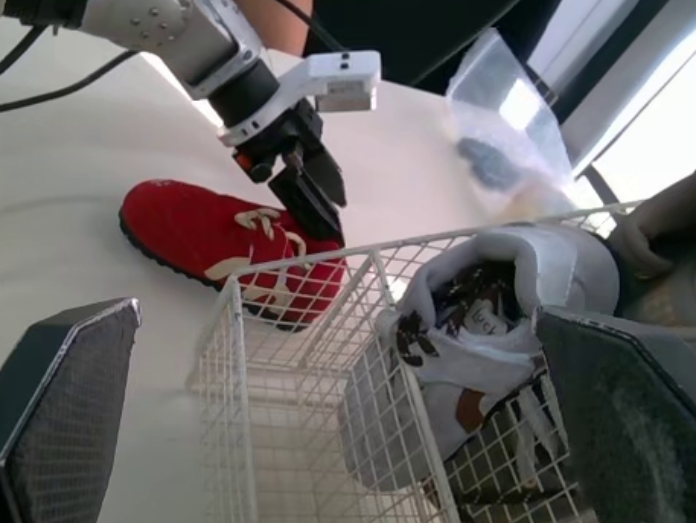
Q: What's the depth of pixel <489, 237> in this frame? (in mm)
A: 237 millimeters
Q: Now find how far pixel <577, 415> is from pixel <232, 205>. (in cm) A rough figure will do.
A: 36 centimeters
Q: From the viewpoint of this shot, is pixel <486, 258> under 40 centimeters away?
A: yes
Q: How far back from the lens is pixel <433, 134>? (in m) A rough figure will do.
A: 0.76 meters
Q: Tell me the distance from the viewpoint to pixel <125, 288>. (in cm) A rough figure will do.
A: 39 centimeters
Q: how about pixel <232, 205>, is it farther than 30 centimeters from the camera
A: yes
